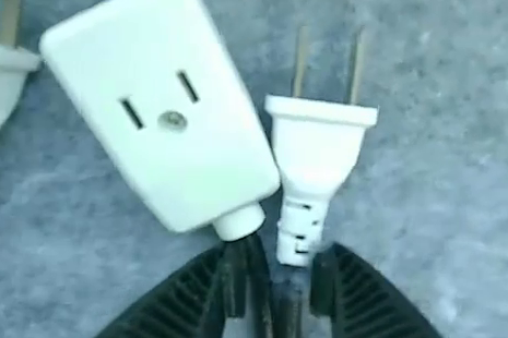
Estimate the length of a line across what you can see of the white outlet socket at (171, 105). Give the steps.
True size ≈ 3.2 cm
Opposite edges: (100, 141), (238, 73)
Size in the image = √((238 - 100)² + (141 - 73)²) = 154 px
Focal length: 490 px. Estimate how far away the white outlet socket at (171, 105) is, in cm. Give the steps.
Distance = focal length · true size / size in the image = 490 · 3.2 / 154 = 10.2 cm
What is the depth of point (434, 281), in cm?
12.0
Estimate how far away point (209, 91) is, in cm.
9.9
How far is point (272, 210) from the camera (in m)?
0.121
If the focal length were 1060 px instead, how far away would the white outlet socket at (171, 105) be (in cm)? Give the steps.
Distance = focal length · true size / size in the image = 1060 · 3.2 / 154 = 22.0 cm
